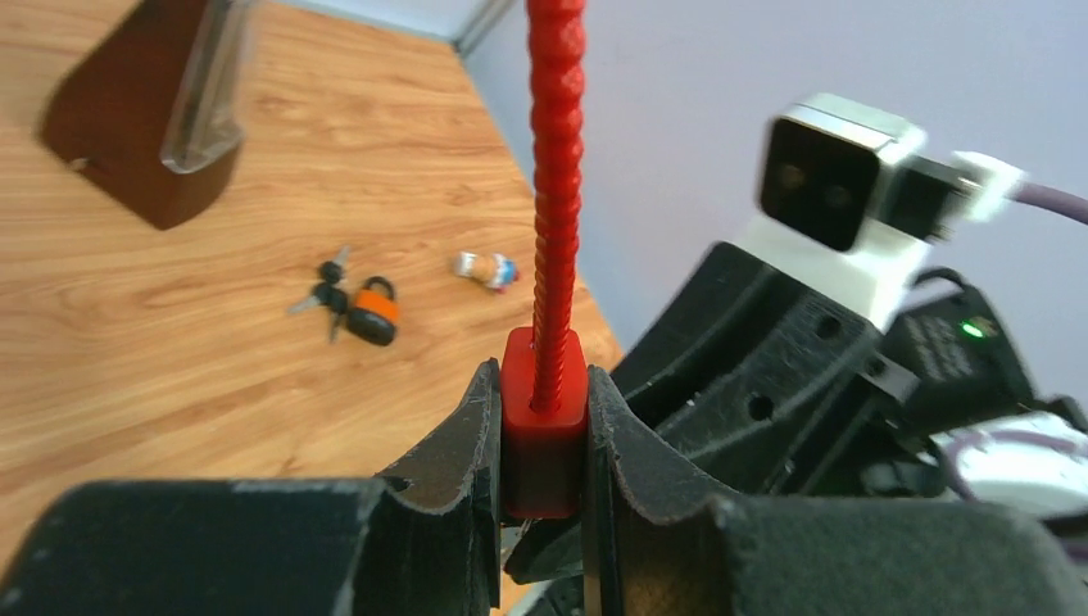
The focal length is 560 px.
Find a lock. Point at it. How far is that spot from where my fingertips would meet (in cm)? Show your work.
Where the fingertips would meet: pixel (548, 378), depth ≈ 14.9 cm
Lock: pixel (375, 311), depth ≈ 51.5 cm
Forward = object depth − fingertip depth = 51.5 − 14.9 = 36.6 cm
Right of the fingertips ≈ -16.5 cm
Down from the fingertips ≈ -1.9 cm
Distance = √(forward² + right² + down²) = √(36.6² + (-16.5)² + (-1.9)²) = 40.2 cm
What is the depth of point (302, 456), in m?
0.433
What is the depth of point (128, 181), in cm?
40.7
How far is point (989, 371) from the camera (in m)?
0.205
